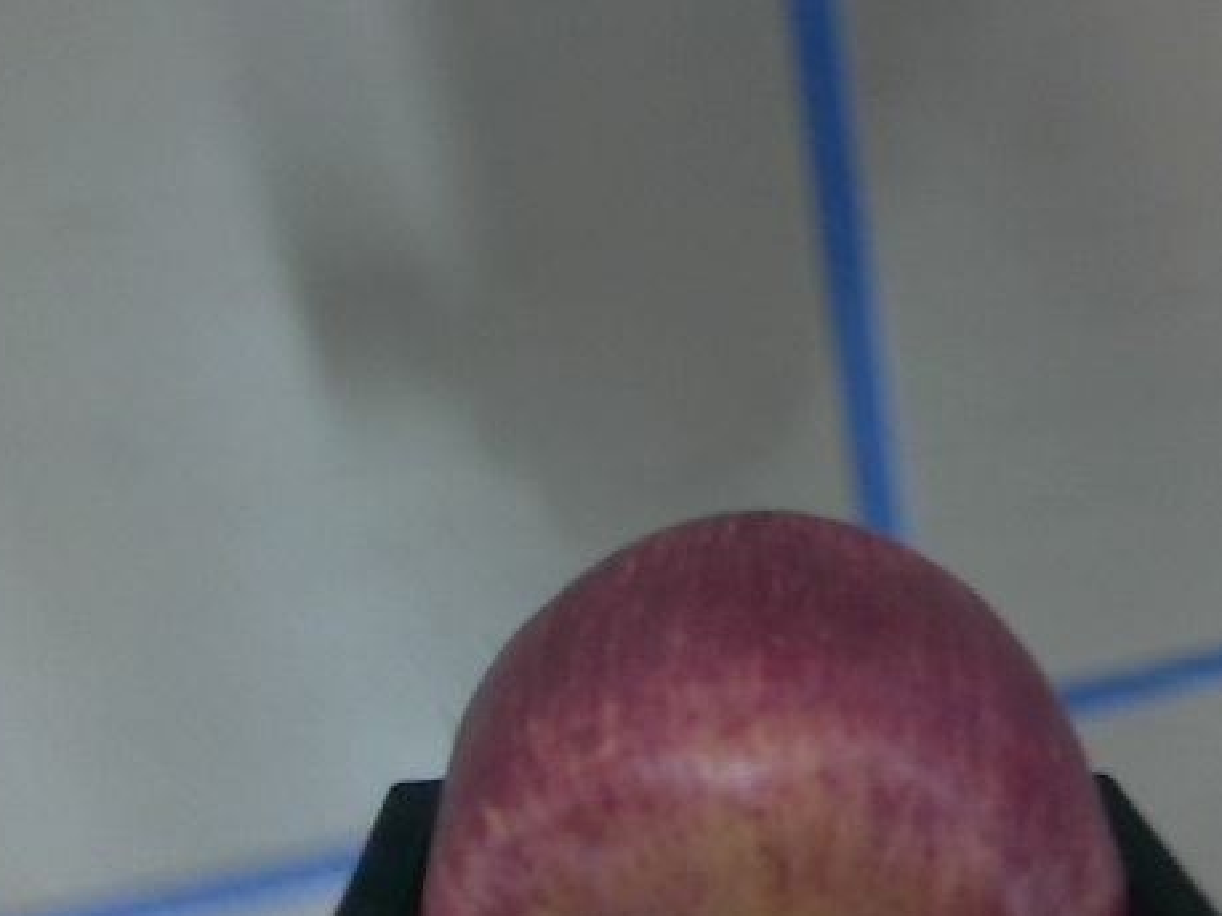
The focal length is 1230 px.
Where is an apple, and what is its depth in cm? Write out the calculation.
Location: (765, 778)
Edges: (451, 764), (1084, 764)
Apparent size = 1084 - 451 = 633 px
Actual size ≈ 7.3 cm
Depth = focal length × actual size / apparent size = 1230 × 7.3 / 633 = 14.2 cm
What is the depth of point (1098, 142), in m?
0.26
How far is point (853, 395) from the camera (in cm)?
26.4
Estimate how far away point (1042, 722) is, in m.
0.14
